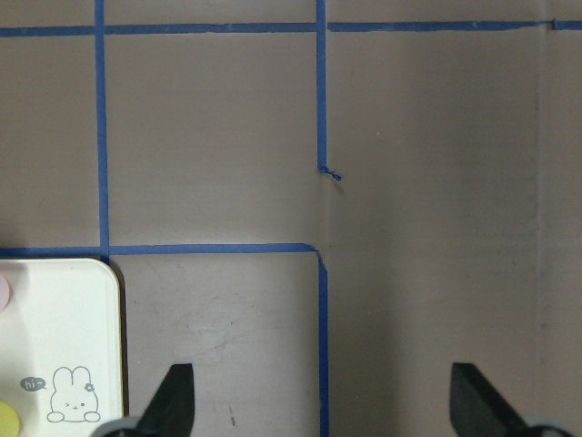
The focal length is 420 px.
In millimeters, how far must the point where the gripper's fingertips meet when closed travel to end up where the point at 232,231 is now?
319

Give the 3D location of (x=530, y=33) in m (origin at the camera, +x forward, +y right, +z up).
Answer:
(0.462, 0.261, 0.206)

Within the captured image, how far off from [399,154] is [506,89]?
0.14 metres

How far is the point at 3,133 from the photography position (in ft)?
1.51

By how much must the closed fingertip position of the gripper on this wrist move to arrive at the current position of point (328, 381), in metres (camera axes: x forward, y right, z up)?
(0.312, 0.027, -0.122)

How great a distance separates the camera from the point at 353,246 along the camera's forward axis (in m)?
0.47

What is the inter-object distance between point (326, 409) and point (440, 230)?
0.777ft

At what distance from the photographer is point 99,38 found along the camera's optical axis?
1.503ft

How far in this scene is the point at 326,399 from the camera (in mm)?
473

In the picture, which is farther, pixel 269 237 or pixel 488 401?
pixel 269 237

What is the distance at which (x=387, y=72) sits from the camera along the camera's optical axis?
1.514ft

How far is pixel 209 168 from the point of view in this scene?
0.46m

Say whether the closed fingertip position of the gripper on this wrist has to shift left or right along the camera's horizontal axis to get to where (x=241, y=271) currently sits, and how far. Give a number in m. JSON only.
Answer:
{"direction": "left", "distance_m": 0.070}

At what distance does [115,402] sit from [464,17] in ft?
1.88

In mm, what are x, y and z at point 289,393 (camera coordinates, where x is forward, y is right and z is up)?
(473, -4, -194)

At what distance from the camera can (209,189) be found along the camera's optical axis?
465mm

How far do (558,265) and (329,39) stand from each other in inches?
14.04

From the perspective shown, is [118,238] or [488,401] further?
[118,238]

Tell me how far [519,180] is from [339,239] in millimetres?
210

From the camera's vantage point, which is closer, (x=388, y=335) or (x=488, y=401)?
(x=488, y=401)

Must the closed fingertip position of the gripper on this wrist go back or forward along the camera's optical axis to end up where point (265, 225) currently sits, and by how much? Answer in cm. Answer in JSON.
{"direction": "forward", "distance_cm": 30.6}

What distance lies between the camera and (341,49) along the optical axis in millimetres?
461

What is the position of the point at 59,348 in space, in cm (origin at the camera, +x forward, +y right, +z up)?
(46.7, -25.9, -14.2)

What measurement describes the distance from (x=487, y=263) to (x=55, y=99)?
51.0 centimetres

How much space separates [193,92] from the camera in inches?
18.15
